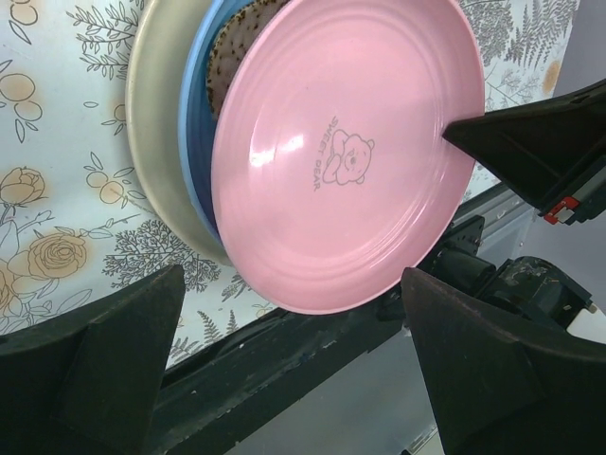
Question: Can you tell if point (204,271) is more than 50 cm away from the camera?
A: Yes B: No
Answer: B

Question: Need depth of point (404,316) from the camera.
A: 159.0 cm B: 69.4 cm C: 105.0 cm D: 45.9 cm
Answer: D

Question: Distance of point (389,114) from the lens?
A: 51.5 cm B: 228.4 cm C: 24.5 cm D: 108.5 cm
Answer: C

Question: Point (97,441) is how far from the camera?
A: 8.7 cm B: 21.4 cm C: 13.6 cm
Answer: A

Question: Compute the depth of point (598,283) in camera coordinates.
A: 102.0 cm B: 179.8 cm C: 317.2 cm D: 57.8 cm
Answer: D

